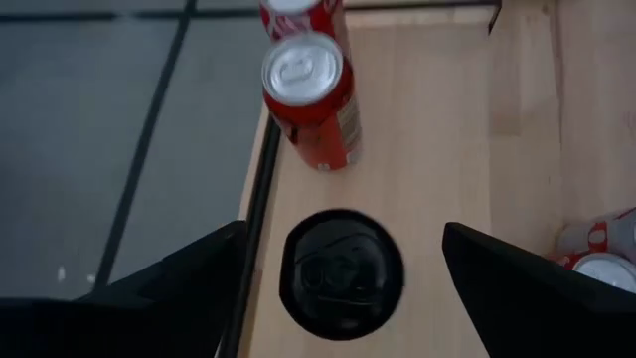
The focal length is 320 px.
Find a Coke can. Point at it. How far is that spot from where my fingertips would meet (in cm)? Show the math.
Where the fingertips would meet: pixel (349, 238), depth: about 11.0 cm
Coke can: pixel (308, 71), depth: about 20.7 cm
Ahead = object depth - fingertip depth = 20.7 - 11.0 = 9.7 cm
Right of the fingertips: about -1.8 cm
Down from the fingertips: about -9.0 cm
Total distance = sqrt(ahead^2 + right^2 + down^2) = sqrt(9.7^2 + (-1.8)^2 + (-9.0)^2) = 13.4 cm
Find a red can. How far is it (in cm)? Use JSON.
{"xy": [292, 16], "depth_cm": 23.8}
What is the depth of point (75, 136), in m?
1.564
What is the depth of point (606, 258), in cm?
27.3
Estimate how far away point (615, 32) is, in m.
0.442
